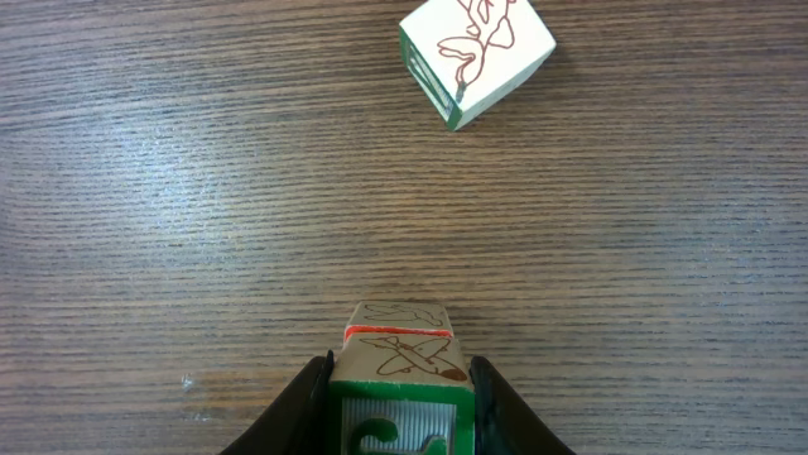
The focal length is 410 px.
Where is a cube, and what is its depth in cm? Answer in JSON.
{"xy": [399, 384], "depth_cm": 8.0}
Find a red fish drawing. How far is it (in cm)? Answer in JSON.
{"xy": [489, 30], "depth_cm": 10.6}
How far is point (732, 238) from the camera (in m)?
0.136
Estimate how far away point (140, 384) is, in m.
0.148
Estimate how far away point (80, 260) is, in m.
0.147
